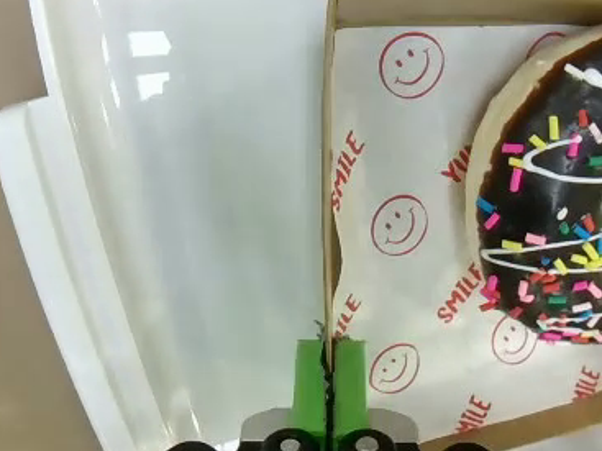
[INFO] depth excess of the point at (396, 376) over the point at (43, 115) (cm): 6
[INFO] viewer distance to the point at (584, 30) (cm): 14
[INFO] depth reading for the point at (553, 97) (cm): 13
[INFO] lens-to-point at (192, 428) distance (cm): 17
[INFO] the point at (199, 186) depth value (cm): 15
